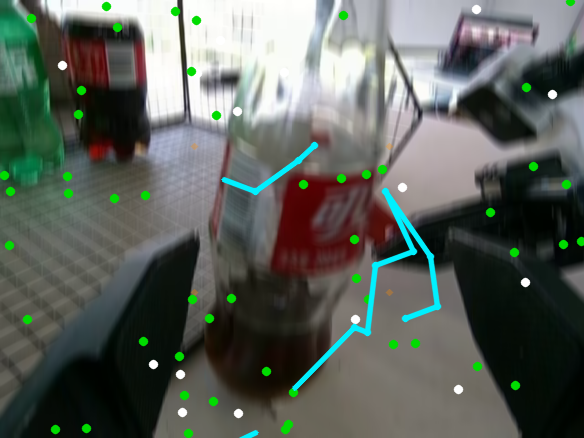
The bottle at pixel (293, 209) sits 11.5 cm from the camera.
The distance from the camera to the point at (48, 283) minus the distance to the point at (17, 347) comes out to 3.4 cm.
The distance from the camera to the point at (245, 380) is 15.3 cm.
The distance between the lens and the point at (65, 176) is 30.1 cm.
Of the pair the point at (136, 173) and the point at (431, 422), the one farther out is the point at (136, 173).
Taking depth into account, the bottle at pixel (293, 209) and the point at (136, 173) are 25.5 cm apart.
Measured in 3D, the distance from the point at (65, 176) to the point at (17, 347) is 17.7 cm.
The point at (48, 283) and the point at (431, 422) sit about 20.9 cm from each other.
